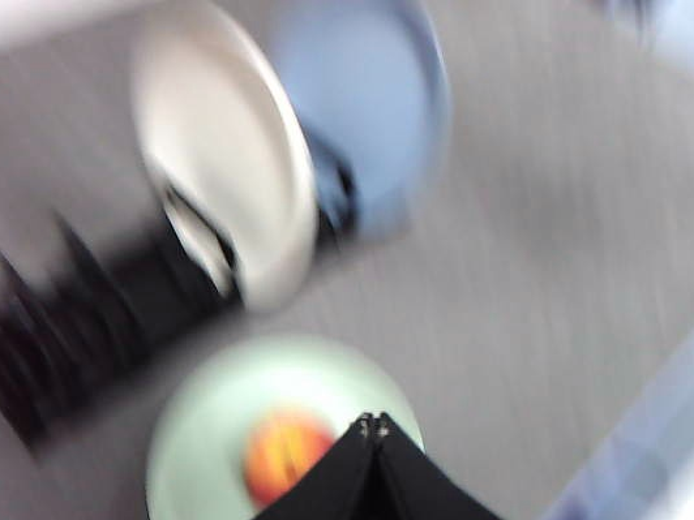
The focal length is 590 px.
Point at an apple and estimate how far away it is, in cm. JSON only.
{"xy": [282, 452], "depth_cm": 39.2}
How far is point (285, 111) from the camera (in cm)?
39.0
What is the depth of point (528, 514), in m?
0.458
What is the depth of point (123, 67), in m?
0.709
